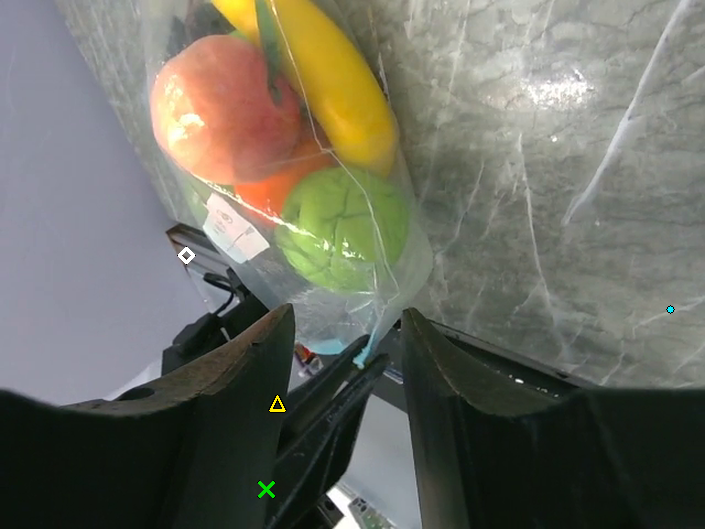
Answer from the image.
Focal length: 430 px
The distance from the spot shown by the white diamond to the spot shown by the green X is 648 mm.
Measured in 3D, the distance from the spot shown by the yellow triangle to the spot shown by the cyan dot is 181 mm.
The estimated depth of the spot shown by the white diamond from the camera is 700 mm.
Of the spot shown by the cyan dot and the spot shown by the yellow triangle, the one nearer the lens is the spot shown by the yellow triangle.
